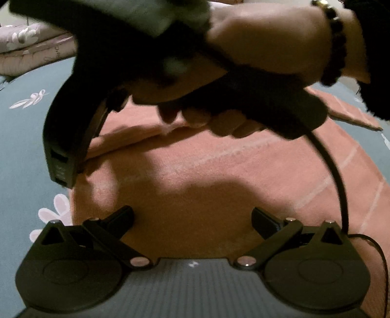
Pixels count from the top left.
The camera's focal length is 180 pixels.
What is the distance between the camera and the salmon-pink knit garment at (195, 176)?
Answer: 0.173m
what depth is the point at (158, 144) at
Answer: 0.195m
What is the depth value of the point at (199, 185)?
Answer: 0.168m
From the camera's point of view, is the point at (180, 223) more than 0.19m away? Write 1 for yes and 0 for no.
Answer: 0
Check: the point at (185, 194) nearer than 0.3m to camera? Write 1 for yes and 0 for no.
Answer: 1
